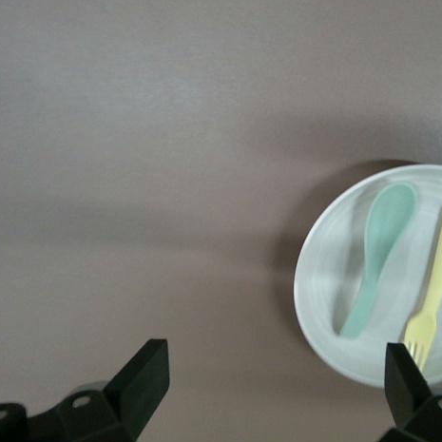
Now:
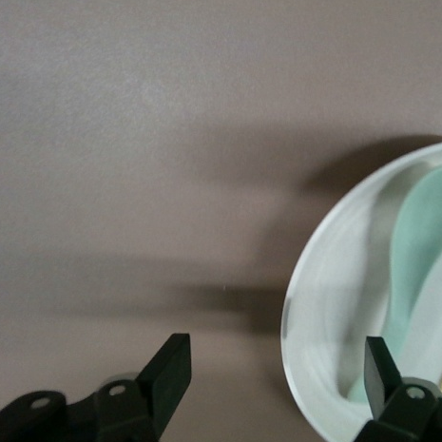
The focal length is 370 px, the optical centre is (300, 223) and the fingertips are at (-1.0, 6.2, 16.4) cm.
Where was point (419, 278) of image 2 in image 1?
[383, 258]
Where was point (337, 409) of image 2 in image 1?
[332, 341]
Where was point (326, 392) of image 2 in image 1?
[324, 329]
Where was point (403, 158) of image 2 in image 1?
[372, 176]
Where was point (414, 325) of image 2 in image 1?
[384, 286]
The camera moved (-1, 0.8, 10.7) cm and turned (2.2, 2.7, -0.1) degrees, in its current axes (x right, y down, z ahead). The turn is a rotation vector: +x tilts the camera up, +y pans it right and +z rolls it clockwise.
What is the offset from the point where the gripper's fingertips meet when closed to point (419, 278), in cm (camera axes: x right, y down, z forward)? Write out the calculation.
Same point in image 1: (383, 258)
Lens distortion: small
Corrected for the turn = (383, 258) rotated by (-2.2, -2.7, 0.1) degrees = (365, 272)
Shift in x = 365 - 419 = -54 px
Pixels from centre = 365 - 300 = 65 px
Depth = (focal length × move right - pixels from centre × move ahead) / shift = (370 × (-1) - 65 × 10.7) / (-54) = (-370 - 695.5) / (-54) = -1065.5 / (-54) = 19.7 cm
Right of the camera = (x - centre x) × depth / focal length = (419 - 300) × 19.7 / 370 = 6.3 cm
Down from the camera = (y - centre y) × depth / focal length = (278 - 223) × 19.7 / 370 = 2.9 cm
Offset = (right, down, depth) - fingertips = (6.3, 2.9, 19.7) - (-1.0, 6.2, 16.4) = (7.3, -3.3, 3.3) cm
If I closed now, would that point be between the fingertips? no
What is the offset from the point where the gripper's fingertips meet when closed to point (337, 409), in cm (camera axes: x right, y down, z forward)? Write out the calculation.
Same point in image 1: (332, 341)
Lens distortion: small
Corrected for the turn = (332, 341) rotated by (-2.2, -2.7, 0.1) degrees = (315, 357)
Shift in y = 357 - 409 = -52 px
Pixels from centre = 357 - 223 = 134 px
Depth = (focal length × move down - pixels from centre × move ahead) / shift = (370 × 0.8 - 134 × 10.7) / (-52) = (296 - 1433.8) / (-52) = -1137.8 / (-52) = 21.9 cm
Right of the camera = (x - centre x) × depth / focal length = (337 - 300) × 21.9 / 370 = 2.2 cm
Down from the camera = (y - centre y) × depth / focal length = (409 - 223) × 21.9 / 370 = 11.0 cm
Offset = (right, down, depth) - fingertips = (2.2, 11.0, 21.9) - (-1.0, 6.2, 16.4) = (3.2, 4.8, 5.5) cm
If I closed now, would that point be between the fingertips? no
